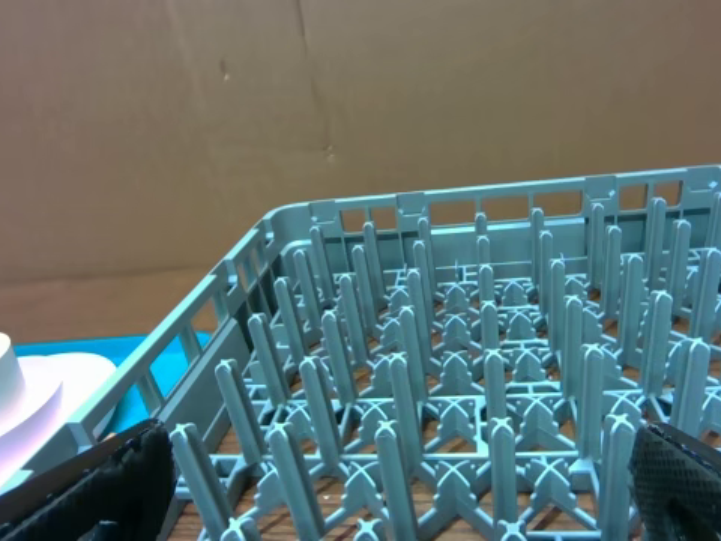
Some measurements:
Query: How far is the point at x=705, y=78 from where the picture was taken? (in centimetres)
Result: 48.8cm
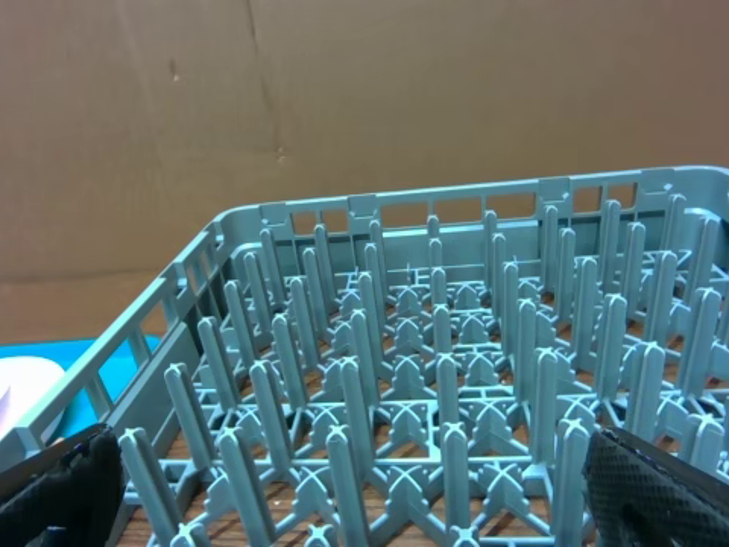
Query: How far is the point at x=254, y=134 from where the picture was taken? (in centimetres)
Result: 57.3cm
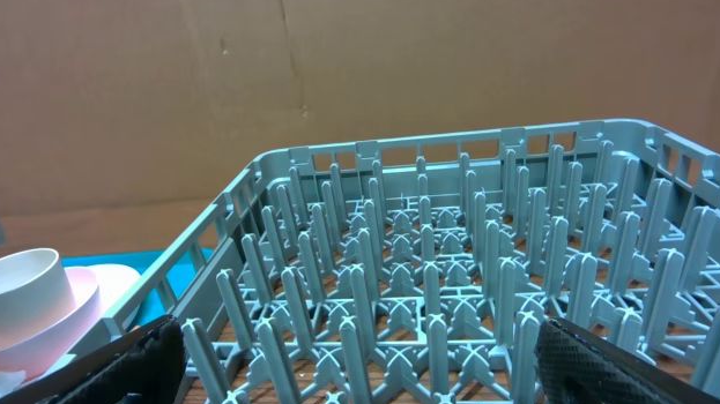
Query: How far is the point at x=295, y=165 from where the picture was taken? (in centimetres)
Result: 52.2cm
